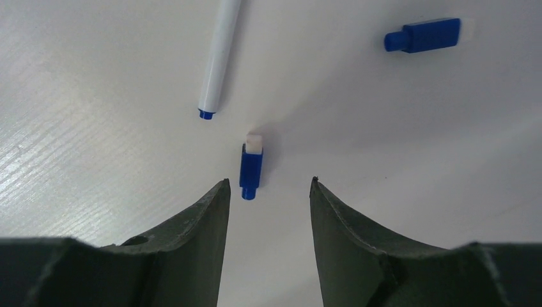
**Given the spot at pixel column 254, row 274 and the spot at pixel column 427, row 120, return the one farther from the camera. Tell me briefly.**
The spot at pixel column 254, row 274, by depth.

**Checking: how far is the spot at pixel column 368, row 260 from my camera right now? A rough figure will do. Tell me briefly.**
Approximately 6 centimeters.

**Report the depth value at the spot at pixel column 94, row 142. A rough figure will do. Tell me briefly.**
Somewhere near 16 centimeters.

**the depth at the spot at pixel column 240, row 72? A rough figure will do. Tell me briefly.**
The depth is 14 centimeters.

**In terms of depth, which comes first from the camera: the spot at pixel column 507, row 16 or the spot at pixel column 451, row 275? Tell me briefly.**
Closer: the spot at pixel column 451, row 275

